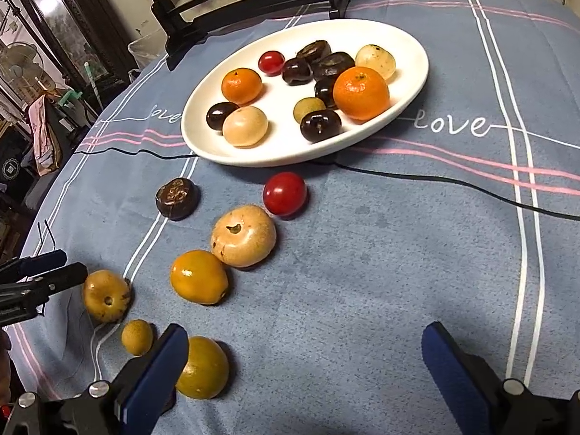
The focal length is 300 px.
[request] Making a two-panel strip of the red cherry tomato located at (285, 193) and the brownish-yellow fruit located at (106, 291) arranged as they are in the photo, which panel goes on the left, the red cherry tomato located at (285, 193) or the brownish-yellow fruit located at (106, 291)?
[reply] the brownish-yellow fruit
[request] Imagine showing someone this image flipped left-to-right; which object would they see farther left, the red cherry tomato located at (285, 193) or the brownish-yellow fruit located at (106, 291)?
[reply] the red cherry tomato
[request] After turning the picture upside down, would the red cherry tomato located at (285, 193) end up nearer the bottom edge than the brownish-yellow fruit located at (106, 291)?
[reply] yes
